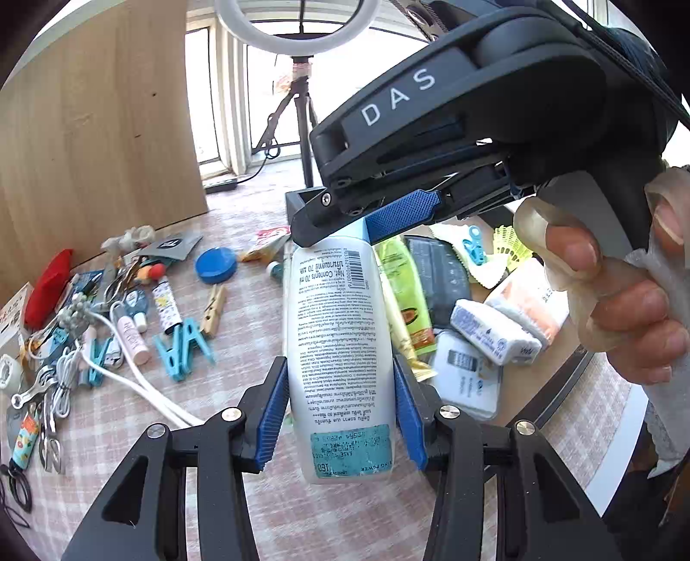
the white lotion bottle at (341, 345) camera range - 103 millimeters.
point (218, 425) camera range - 67 millimeters.
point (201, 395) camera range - 188 millimeters.
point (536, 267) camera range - 251 millimeters.
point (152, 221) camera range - 315 millimeters.
